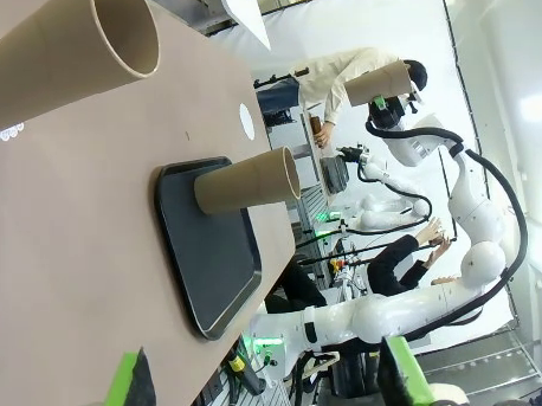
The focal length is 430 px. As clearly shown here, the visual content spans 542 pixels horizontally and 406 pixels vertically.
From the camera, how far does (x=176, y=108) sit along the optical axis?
2.279ft

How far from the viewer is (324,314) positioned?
1076 millimetres

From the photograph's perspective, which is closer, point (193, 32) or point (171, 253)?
point (171, 253)

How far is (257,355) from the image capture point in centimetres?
103.8

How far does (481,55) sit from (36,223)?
4.43 meters

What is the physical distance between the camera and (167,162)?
61.8 centimetres

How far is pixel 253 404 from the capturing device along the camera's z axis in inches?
39.47

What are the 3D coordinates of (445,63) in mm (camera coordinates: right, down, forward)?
(1464, -1174, 3275)

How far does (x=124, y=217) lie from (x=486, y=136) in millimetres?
4168

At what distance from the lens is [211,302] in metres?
0.64

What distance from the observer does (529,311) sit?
3.49 m

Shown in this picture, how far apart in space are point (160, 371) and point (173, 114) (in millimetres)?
402

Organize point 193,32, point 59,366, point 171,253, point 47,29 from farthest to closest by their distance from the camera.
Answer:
point 193,32, point 171,253, point 59,366, point 47,29

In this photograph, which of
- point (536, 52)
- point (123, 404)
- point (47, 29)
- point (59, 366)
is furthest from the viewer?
point (536, 52)

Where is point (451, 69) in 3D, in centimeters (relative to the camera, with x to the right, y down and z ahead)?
(151.9, -112.8, 328.4)

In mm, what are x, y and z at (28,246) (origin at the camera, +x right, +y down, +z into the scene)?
(-205, 37, 323)

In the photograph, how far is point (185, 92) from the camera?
29.45 inches

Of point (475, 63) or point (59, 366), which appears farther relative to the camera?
point (475, 63)

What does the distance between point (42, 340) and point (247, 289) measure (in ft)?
1.66

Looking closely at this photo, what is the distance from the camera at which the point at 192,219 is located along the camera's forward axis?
0.65m

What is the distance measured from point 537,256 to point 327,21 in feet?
8.94

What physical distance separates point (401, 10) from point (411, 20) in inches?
4.65

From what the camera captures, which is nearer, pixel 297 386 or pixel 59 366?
pixel 59 366
